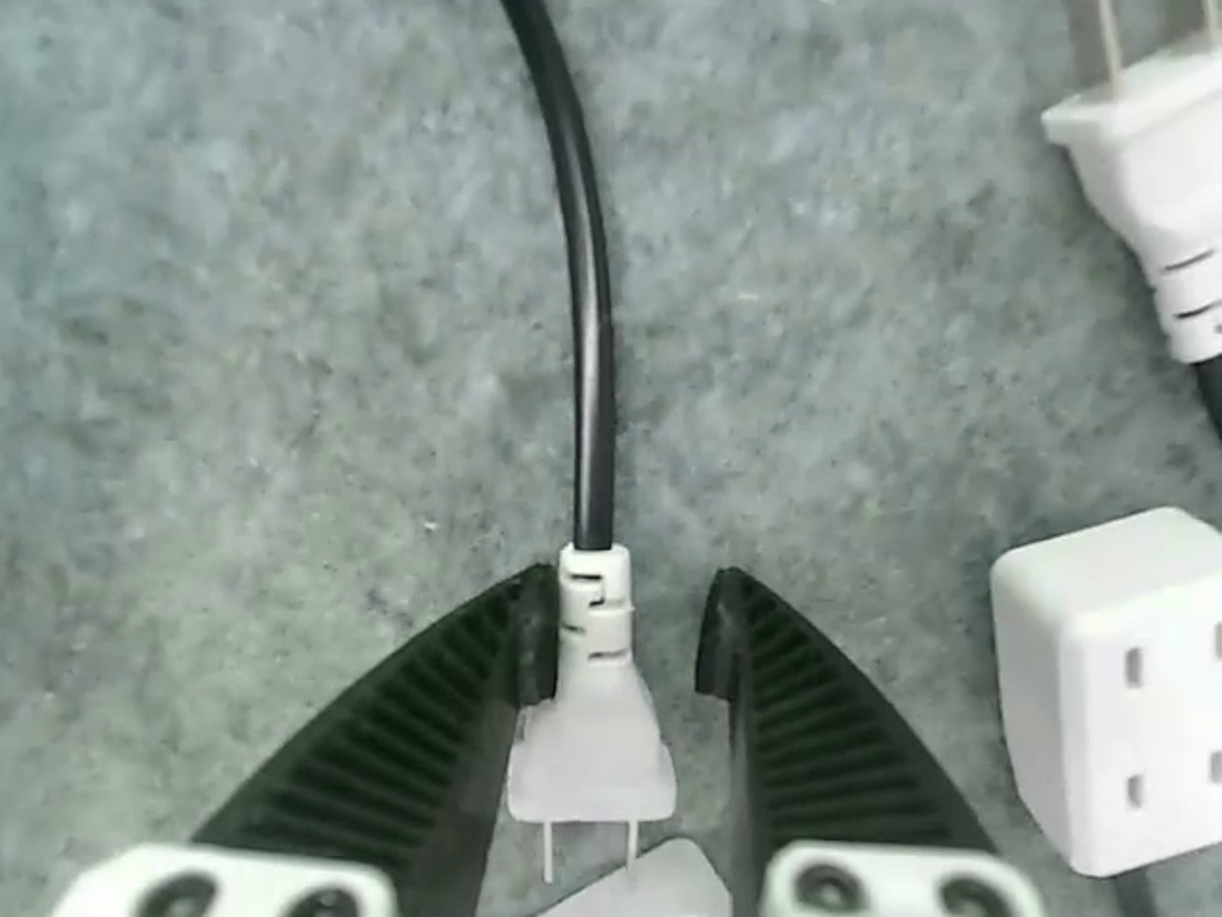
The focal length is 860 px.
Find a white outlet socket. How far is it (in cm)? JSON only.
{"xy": [1108, 688], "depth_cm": 11.0}
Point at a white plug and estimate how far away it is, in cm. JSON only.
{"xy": [589, 736], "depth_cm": 11.3}
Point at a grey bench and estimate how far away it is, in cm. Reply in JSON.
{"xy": [230, 289], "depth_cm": 10.7}
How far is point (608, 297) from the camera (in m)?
0.109
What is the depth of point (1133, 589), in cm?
10.8
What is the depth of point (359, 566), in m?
0.119
